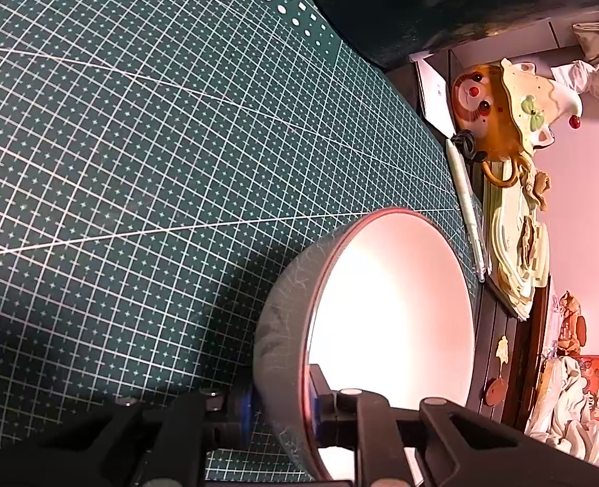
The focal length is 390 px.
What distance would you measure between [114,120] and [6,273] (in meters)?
0.072

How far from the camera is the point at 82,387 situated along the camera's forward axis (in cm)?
11.4

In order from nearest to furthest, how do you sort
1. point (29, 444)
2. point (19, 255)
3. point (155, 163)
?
point (29, 444) → point (19, 255) → point (155, 163)

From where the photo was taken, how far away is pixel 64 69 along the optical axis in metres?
0.120

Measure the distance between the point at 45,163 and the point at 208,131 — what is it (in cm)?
7.4

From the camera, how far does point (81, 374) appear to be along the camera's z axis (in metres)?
0.114

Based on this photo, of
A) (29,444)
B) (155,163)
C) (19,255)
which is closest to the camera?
(29,444)

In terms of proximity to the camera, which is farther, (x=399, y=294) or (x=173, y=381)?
(x=399, y=294)

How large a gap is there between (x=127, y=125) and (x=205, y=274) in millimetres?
73

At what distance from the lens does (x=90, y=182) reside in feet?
0.413

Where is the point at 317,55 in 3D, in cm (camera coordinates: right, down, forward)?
(1.0, -12.5, 22.3)

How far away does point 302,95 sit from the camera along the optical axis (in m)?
0.209

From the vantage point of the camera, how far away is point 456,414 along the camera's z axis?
82mm

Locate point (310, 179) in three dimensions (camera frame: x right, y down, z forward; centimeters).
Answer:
(0.6, -3.6, 20.5)

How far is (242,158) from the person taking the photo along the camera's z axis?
17.6cm

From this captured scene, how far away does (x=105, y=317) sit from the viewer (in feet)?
0.409

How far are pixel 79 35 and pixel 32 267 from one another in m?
0.100

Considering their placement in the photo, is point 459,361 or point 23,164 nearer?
point 23,164

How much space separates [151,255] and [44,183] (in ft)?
0.173

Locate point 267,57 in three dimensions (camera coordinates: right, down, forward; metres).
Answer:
(-0.019, -0.107, 0.193)

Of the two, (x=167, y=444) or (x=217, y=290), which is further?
(x=217, y=290)

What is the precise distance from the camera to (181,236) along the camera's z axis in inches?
5.93

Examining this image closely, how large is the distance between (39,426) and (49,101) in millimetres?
122
